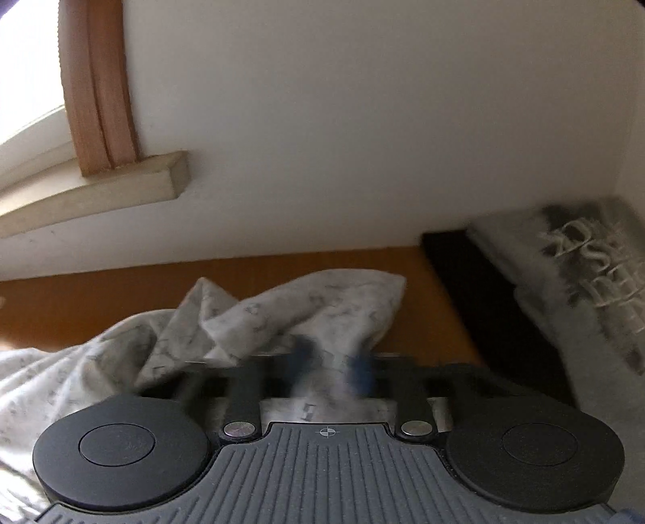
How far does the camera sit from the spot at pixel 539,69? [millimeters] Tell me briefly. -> The spot at pixel 539,69 sits 188 mm from the camera.
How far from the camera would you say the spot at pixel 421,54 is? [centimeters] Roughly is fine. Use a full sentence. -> From where the picture was taken, the spot at pixel 421,54 is about 18 cm away.
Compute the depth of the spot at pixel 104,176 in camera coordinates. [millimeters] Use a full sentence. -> The spot at pixel 104,176 is at a depth of 178 mm.
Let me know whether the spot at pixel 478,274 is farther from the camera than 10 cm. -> Yep.
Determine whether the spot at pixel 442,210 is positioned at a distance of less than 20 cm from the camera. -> Nope.
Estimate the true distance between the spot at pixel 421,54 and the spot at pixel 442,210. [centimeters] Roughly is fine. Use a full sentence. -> Taking depth into account, the spot at pixel 421,54 and the spot at pixel 442,210 are 15 cm apart.
